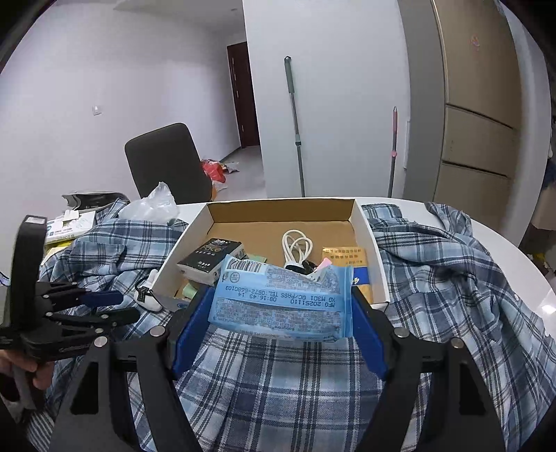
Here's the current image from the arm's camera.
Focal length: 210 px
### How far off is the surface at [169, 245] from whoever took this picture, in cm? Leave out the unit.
30.4

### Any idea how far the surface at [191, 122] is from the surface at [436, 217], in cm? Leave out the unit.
287.1

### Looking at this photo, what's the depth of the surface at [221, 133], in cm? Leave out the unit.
317.2

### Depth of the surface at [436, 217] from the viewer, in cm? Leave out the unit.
32.7

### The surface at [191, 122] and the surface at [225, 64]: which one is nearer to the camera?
surface at [191, 122]

